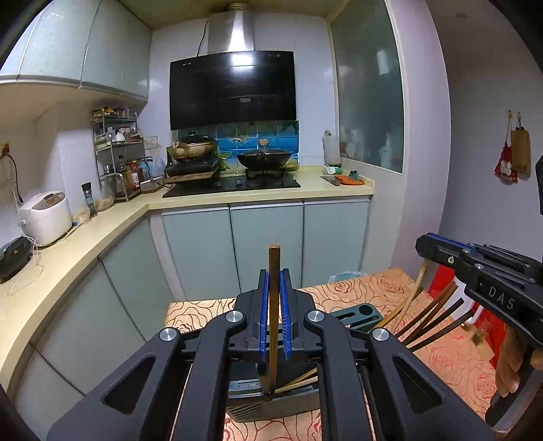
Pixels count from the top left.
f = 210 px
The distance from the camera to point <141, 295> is 80 cm.
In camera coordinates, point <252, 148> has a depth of 141 cm.
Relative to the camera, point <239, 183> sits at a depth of 115 cm.
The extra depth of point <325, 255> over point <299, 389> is 96 cm.
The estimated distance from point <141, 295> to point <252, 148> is 116 cm.
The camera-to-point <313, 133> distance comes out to 141 cm.
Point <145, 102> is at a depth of 115 cm.
